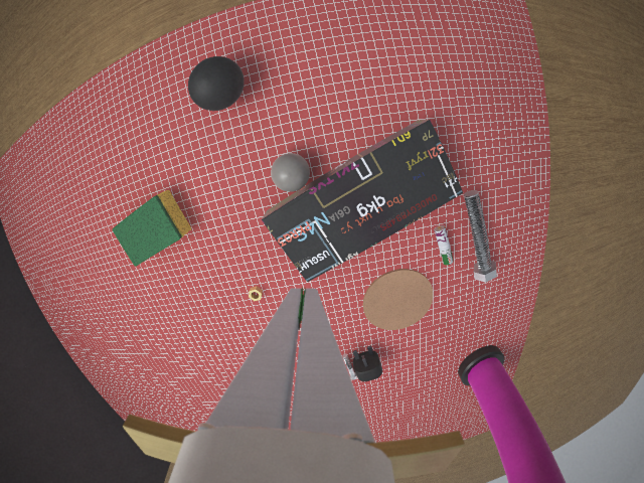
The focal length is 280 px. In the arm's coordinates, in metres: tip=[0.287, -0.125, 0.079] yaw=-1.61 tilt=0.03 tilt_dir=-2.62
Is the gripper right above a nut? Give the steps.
Nut: pixel (255, 296)
Where the gripper would land: (310, 217)
Offset right in the picture ≈ -0.074 m
Offset up in the picture ≈ -0.117 m
Picture right, in the arm's axes = (cos(yaw), sin(yaw)) = (cos(-1.61), sin(-1.61)) = (-0.039, -0.999)
Picture up, in the arm's axes = (-sin(yaw), cos(yaw)) = (0.999, -0.039)
Move = offset right × picture right + offset up × picture up = -0.074 × (-0.039, -0.999) + (-0.117) × (0.999, -0.039) = (-0.114, 0.078) m
Goal = tip + move = (0.287, -0.125) + (-0.114, 0.078) = (0.173, -0.047) m
Distance to move = √((-0.114)² + 0.078²) = 0.138 m
Lined up (within 0.02 m)? 0.138 ≥ 0.02, so no
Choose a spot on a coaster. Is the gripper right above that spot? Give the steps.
Coaster: pixel (397, 299)
Where the gripper would land: (310, 217)
Offset right in the picture ≈ 0.113 m
Offset up in the picture ≈ -0.123 m
Picture right, in the arm's axes = (cos(yaw), sin(yaw)) = (cos(-1.61), sin(-1.61)) = (-0.039, -0.999)
Picture up, in the arm's axes = (-sin(yaw), cos(yaw)) = (0.999, -0.039)
Move = offset right × picture right + offset up × picture up = 0.113 × (-0.039, -0.999) + (-0.123) × (0.999, -0.039) = (-0.127, -0.108) m
Goal = tip + move = (0.287, -0.125) + (-0.127, -0.108) = (0.160, -0.233) m
Distance to move = √((-0.127)² + (-0.108)²) = 0.167 m
Lined up (within 0.02 m)? 0.167 ≥ 0.02, so no
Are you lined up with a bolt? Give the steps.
Bolt: pixel (479, 237)
Where the gripper would land: (310, 217)
Offset right in the picture ≈ 0.204 m
Offset up in the picture ≈ -0.027 m
Picture right, in the arm's axes = (cos(yaw), sin(yaw)) = (cos(-1.61), sin(-1.61)) = (-0.039, -0.999)
Picture up, in the arm's axes = (-sin(yaw), cos(yaw)) = (0.999, -0.039)
Move = offset right × picture right + offset up × picture up = 0.204 × (-0.039, -0.999) + (-0.027) × (0.999, -0.039) = (-0.035, -0.203) m
Goal = tip + move = (0.287, -0.125) + (-0.035, -0.203) = (0.252, -0.328) m
Distance to move = √((-0.035)² + (-0.203)²) = 0.206 m
Lined up (within 0.02 m)? 0.206 ≥ 0.02, so no
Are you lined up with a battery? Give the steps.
Battery: pixel (444, 245)
Where the gripper would land: (310, 217)
Offset right in the picture ≈ 0.160 m
Offset up in the picture ≈ -0.040 m
Picture right, in the arm's axes = (cos(yaw), sin(yaw)) = (cos(-1.61), sin(-1.61)) = (-0.039, -0.999)
Picture up, in the arm's axes = (-sin(yaw), cos(yaw)) = (0.999, -0.039)
Move = offset right × picture right + offset up × picture up = 0.160 × (-0.039, -0.999) + (-0.040) × (0.999, -0.039) = (-0.046, -0.158) m
Goal = tip + move = (0.287, -0.125) + (-0.046, -0.158) = (0.241, -0.283) m
Distance to move = √((-0.046)² + (-0.158)²) = 0.165 m
Lined up (within 0.02 m)? 0.165 ≥ 0.02, so no
